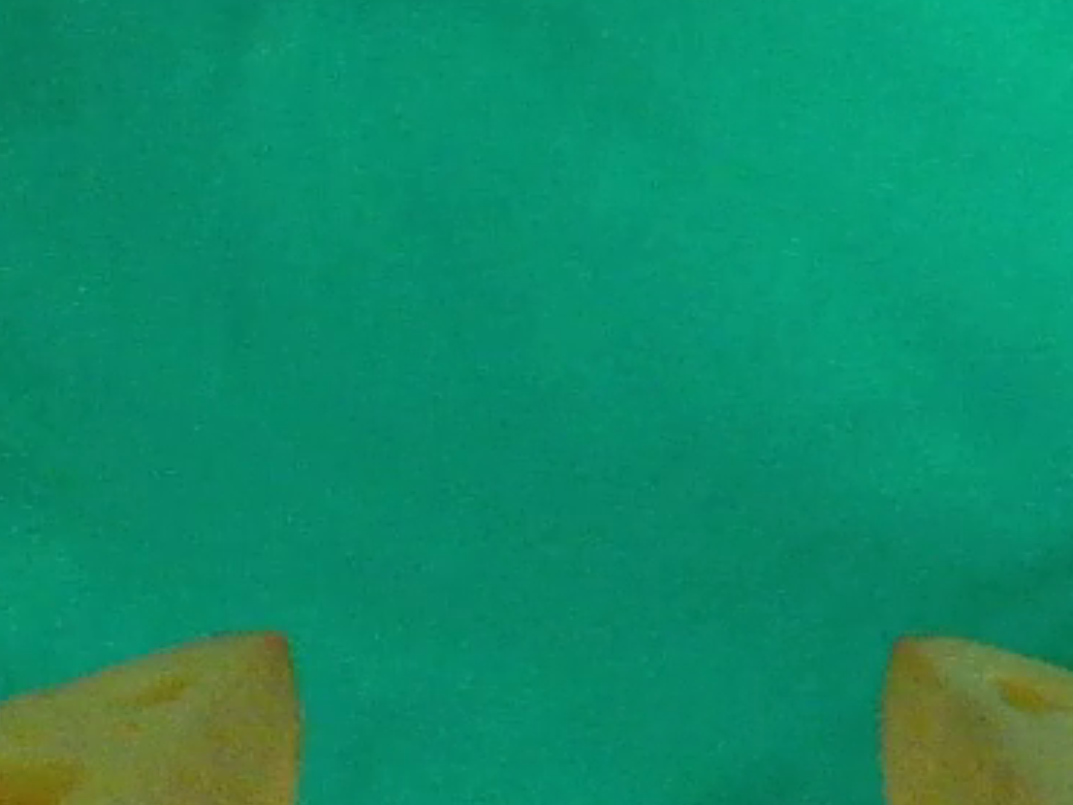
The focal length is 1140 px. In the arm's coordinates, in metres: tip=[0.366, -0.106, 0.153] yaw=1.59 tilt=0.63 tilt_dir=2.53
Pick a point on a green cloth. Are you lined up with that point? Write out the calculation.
Green cloth: at (597, 158)
Going straight down, the gripper lands at: (312, 472)
Offset right in the picture: about 0.059 m
Offset up in the picture: about 0.064 m
Picture right, in the arm's axes = (cos(yaw), sin(yaw)) = (cos(1.59), sin(1.59)) = (-0.019, 1.000)
Picture up, in the arm's axes = (-sin(yaw), cos(yaw)) = (-1.000, -0.019)
Move = offset right * picture right + offset up * picture up = 0.059 * (-0.019, 1.000) + 0.064 * (-1.000, -0.019) = (-0.065, 0.058) m
Goal = tip + move = (0.366, -0.106) + (-0.065, 0.058) = (0.301, -0.048) m
Distance to move = sqrt((-0.065)^2 + 0.058^2) = 0.087 m
Lined up (within 0.02 m)? 0.087 >= 0.02, so no
